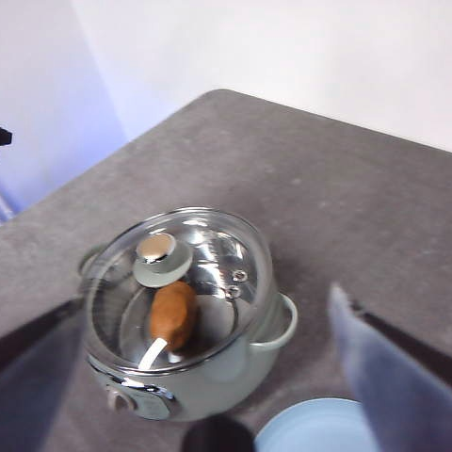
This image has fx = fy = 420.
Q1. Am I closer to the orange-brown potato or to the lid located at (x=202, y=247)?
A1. The orange-brown potato.

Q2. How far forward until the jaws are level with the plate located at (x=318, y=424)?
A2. 24.6cm.

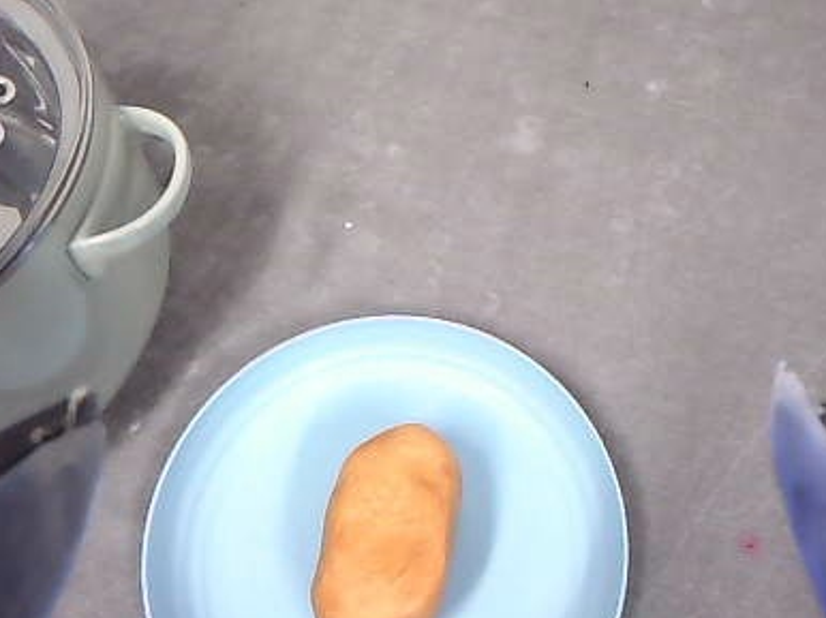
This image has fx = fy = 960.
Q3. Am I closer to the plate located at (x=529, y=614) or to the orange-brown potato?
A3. The orange-brown potato.

